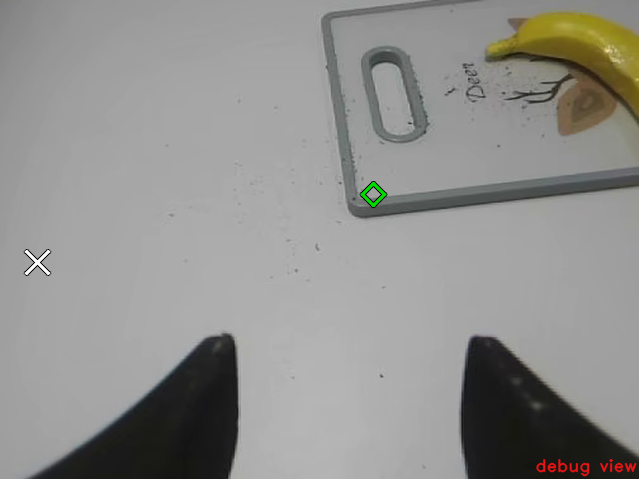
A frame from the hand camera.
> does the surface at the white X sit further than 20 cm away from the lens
yes
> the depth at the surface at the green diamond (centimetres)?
~42.1 cm
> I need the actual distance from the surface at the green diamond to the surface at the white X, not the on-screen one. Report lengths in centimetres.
~22.7 cm
